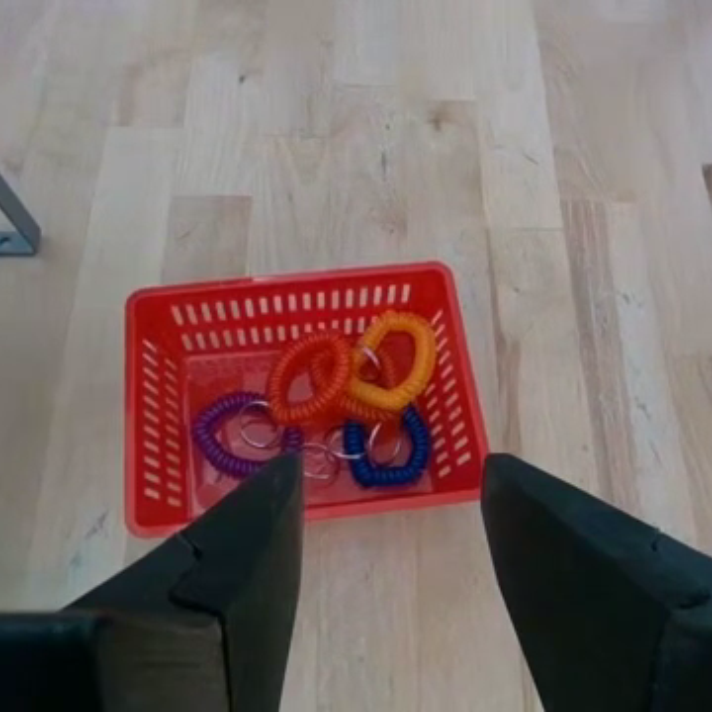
[request] Straight-line distance, gripper fingertips to the red basket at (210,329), in centimetres? No need to be exact.
[reply] The red basket sits 23 cm from the gripper's fingertips.
[request] Is the gripper currently to the right of the orange coil at (325,343), so that it must move left? Return a boolean.
[reply] True
